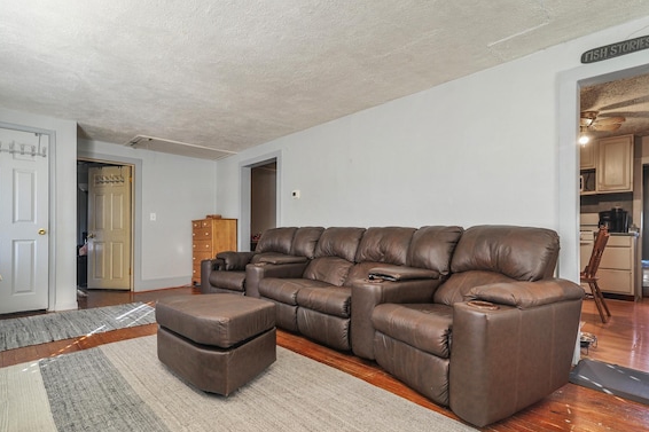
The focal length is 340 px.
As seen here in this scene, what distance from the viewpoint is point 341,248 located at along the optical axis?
3.59 meters

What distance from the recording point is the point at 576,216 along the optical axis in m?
2.41

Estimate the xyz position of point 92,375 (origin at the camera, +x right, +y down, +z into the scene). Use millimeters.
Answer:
(-1527, 1049, 2188)

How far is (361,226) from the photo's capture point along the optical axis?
393 cm

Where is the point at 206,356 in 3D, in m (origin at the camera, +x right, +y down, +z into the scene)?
(-0.67, 0.80, 1.91)

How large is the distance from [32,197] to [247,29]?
3572 millimetres

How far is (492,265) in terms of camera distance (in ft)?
7.79

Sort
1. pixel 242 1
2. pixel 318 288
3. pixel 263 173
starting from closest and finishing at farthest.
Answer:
pixel 242 1, pixel 318 288, pixel 263 173

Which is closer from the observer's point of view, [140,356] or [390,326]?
[390,326]

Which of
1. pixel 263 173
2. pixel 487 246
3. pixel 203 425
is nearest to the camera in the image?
pixel 203 425

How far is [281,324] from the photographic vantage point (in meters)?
3.13

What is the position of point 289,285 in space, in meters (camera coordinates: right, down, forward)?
(-0.32, 0.65, 3.12)

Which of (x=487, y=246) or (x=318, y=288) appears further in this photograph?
(x=318, y=288)

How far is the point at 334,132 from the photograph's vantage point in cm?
433

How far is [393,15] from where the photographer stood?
2175 millimetres

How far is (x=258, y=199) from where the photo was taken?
7566 mm

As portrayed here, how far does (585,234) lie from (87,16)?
6329mm

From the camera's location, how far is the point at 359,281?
2494mm

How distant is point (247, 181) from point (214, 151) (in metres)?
0.74

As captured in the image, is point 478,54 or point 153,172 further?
point 153,172

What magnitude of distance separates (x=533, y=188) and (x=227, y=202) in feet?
16.4

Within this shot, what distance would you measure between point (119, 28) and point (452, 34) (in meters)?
2.24

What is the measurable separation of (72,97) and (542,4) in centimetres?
414
